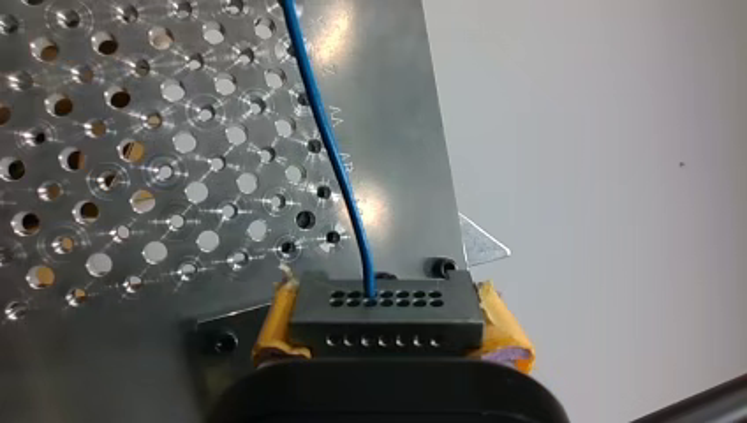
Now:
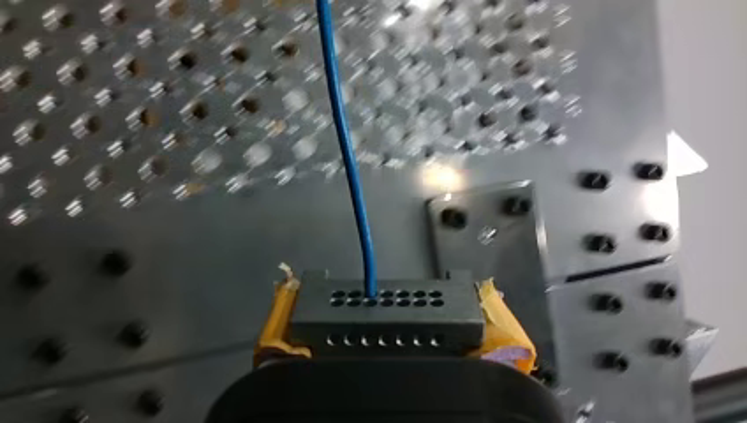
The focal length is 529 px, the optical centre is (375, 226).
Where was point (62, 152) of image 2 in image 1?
out of view
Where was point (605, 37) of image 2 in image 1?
[382, 139]
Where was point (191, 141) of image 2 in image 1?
out of view
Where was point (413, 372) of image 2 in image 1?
on the gripper
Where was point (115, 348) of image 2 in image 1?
out of view
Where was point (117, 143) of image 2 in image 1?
out of view
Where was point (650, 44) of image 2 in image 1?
[431, 142]
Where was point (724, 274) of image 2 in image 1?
[551, 350]
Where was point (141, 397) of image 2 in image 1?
out of view
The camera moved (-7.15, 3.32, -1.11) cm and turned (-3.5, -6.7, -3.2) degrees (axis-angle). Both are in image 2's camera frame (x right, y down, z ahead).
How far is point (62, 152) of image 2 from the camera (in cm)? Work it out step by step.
Match in image 1: out of view, so can't triangulate
Depth: about 20.1 cm
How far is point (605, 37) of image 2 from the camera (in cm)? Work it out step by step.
Match in image 1: (382, 139)
Lens distortion: small
Without the rotation = (382, 139) rotated by (3.5, 6.7, 3.2) degrees = (451, 107)
Parallax in x = 451 - 605 = -154 px
Pixels from centre = 451 - 375 = 76 px
Depth = (focal length * move right - pixels from centre * move ahead) / parallax = (529 * (-7.15) - 76 * (-1.11)) / (-154) = (-3782.35 - (-84.36)) / (-154) = -3697.99 / (-154) = 24.0 cm
